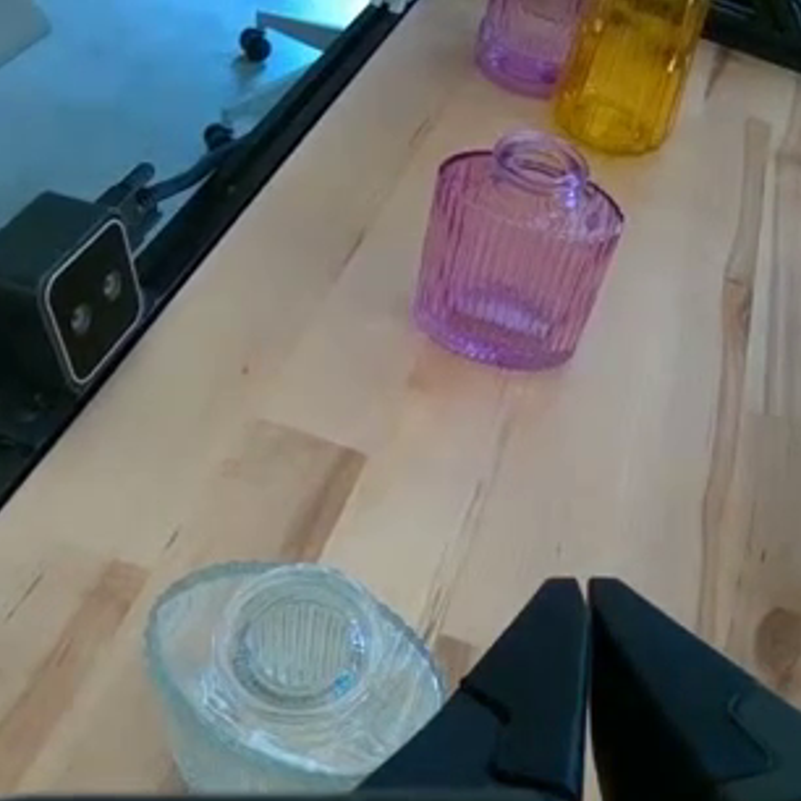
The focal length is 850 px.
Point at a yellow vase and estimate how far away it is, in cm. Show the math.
Position in the image: (645, 37)
Edges: (572, 50), (682, 83)
Apparent size = sqrt((682 - 572)^2 + (83 - 50)^2) = 115 px
Physical size ≈ 6.0 cm
Depth = focal length * physical size / apparent size = 850 * 6.0 / 115 = 44.3 cm
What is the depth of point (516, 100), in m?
0.476
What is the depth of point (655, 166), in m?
0.465
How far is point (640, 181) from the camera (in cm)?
45.2
